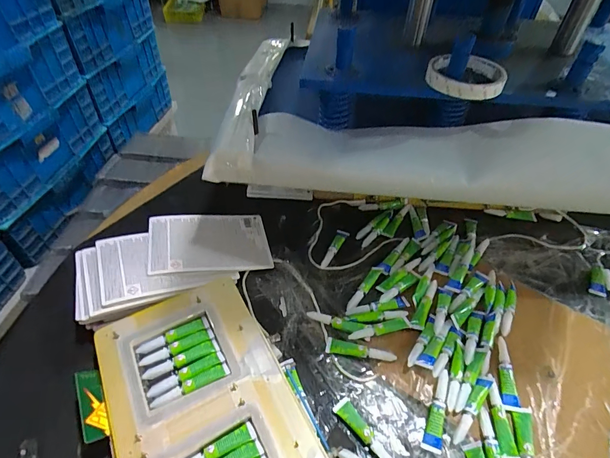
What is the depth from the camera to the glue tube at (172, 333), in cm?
42.4
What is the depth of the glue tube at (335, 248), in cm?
55.0
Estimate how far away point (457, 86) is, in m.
0.418
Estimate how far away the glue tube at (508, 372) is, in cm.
41.9
